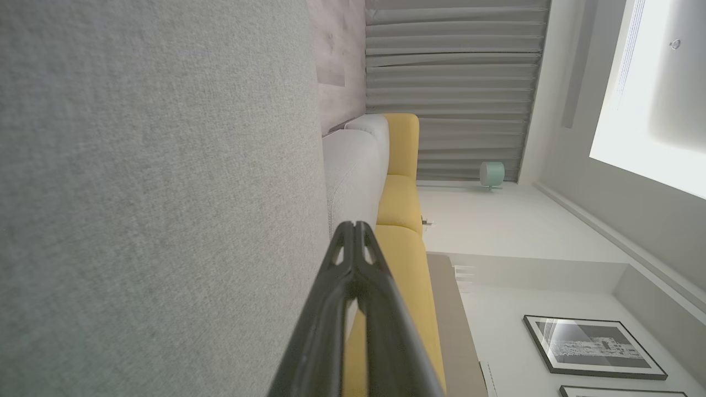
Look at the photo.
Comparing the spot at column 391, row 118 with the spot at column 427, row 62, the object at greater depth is the spot at column 427, row 62.
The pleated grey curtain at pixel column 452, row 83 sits 3.2 m from the camera.
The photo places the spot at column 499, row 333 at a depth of 1.6 m.
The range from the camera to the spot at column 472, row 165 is 3.5 m.
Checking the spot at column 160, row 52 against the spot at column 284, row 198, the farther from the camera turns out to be the spot at column 284, row 198.
